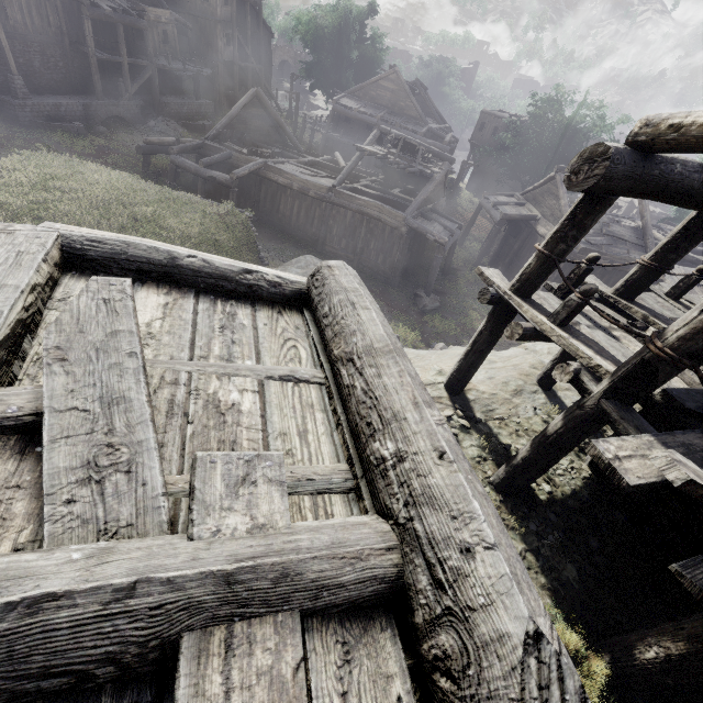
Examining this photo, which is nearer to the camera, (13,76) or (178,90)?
(13,76)

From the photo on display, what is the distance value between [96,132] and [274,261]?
1748 cm

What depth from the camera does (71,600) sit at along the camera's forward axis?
3.41 ft

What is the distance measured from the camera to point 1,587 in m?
1.01

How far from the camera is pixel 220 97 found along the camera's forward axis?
3506 cm

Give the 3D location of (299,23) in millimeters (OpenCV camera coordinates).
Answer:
(-5608, -35243, 37781)

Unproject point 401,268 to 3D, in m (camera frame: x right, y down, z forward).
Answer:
(2.78, -4.61, 19.55)

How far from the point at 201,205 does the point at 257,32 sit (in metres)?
39.4

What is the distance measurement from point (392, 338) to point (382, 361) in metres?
0.29

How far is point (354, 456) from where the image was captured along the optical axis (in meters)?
2.00

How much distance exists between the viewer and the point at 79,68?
80.7ft

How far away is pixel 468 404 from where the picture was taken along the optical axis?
7.55 metres

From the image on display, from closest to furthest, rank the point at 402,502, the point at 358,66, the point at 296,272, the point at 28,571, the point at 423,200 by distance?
1. the point at 28,571
2. the point at 402,502
3. the point at 296,272
4. the point at 423,200
5. the point at 358,66

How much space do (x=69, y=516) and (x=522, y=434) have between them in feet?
23.9

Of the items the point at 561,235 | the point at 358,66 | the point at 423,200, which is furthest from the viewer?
the point at 358,66

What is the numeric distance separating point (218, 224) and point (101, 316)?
12934mm

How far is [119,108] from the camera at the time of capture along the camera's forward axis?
25.4 meters

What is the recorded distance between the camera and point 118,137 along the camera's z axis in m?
24.3

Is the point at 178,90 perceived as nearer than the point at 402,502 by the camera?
No

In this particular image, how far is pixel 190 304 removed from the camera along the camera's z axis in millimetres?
2555

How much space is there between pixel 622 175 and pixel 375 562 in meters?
5.27

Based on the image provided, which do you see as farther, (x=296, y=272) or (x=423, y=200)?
(x=423, y=200)

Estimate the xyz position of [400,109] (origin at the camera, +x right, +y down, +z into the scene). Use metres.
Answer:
(4.59, -22.76, 33.03)
